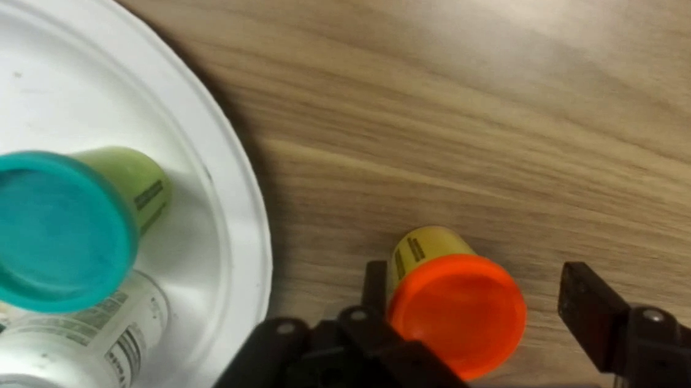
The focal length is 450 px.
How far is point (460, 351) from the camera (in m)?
0.17
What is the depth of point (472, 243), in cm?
21.4
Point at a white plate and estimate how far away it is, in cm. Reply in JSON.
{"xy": [99, 87], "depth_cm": 16.9}
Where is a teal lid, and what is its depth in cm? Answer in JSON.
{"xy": [69, 233], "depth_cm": 13.9}
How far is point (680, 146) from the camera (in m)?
0.21
